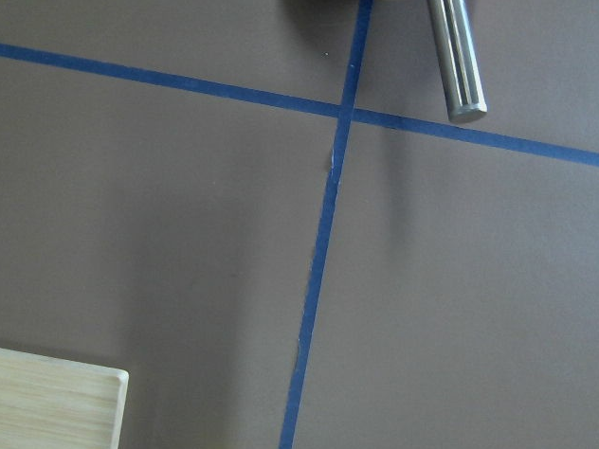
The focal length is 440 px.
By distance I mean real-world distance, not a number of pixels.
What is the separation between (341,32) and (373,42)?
2.6 cm

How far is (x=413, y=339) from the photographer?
1.116ft

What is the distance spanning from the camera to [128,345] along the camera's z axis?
33.7 centimetres

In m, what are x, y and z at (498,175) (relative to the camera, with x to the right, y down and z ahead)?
(0.154, -0.038, 0.341)

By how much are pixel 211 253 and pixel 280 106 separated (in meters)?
0.125

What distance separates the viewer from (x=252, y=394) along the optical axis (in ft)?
1.111

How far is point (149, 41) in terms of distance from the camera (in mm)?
337

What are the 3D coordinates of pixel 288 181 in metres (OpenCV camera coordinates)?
(-0.008, -0.033, 0.339)

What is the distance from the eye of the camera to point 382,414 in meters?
0.340

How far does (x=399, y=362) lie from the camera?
34.0 centimetres

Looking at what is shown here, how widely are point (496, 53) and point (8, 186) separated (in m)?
0.391

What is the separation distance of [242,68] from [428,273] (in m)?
0.214

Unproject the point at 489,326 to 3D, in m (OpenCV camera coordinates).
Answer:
(0.148, 0.079, 0.341)

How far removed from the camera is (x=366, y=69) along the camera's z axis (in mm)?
339

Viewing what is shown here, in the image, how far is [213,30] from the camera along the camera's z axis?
1.106 feet

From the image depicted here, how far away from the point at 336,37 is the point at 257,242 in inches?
6.71

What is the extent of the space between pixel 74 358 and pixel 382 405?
9.46 inches

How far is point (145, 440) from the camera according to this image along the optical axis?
338 mm
